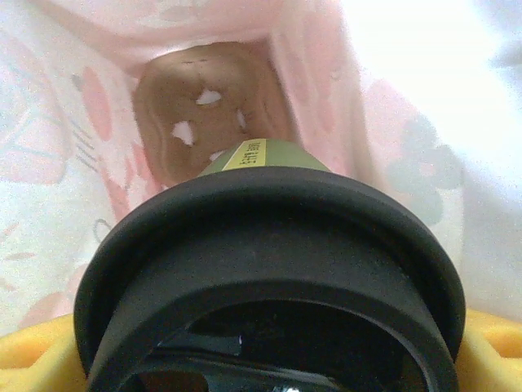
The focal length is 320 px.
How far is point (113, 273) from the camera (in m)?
0.06
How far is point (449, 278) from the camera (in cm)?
6.1
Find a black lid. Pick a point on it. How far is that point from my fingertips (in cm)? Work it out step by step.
Where the fingertips would meet: pixel (267, 317), depth: about 9.3 cm
Black lid: pixel (269, 245), depth: about 5.3 cm
Ahead = object depth - fingertip depth = 5.3 - 9.3 = -4.0 cm
Right of the fingertips: about 0.0 cm
Down from the fingertips: about -2.7 cm
Straight-line distance = sqrt(ahead^2 + right^2 + down^2) = sqrt((-4.0)^2 + 0.0^2 + (-2.7)^2) = 4.8 cm
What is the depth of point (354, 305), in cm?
4.9
